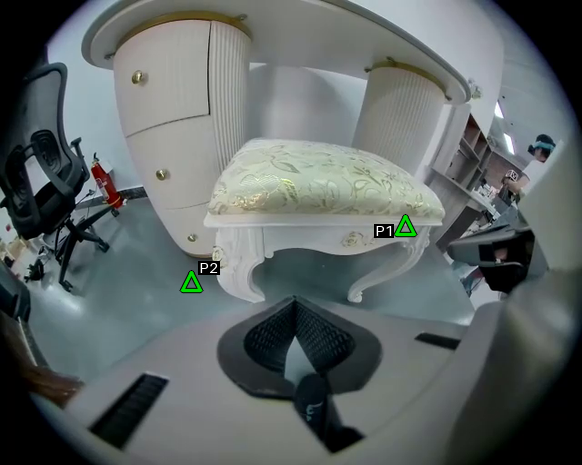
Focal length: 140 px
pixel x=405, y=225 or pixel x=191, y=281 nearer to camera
Pixel x=405, y=225.

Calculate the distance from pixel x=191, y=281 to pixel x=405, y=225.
61.9 cm.

